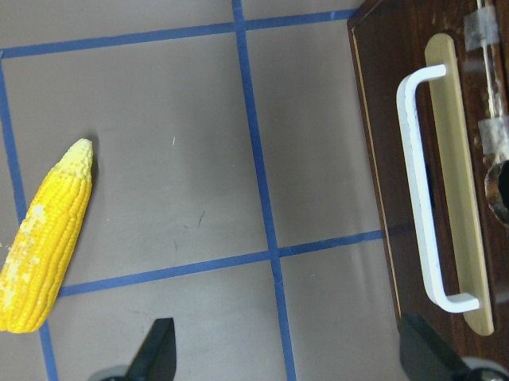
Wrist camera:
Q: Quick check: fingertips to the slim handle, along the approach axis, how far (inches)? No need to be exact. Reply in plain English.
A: In the pointing direction, the distance still to close between the jaws and the slim handle is 4 inches.
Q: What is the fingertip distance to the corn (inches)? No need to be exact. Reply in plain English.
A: From the fingertips, the distance to the corn comes to 10 inches.
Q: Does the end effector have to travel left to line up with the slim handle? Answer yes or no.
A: no
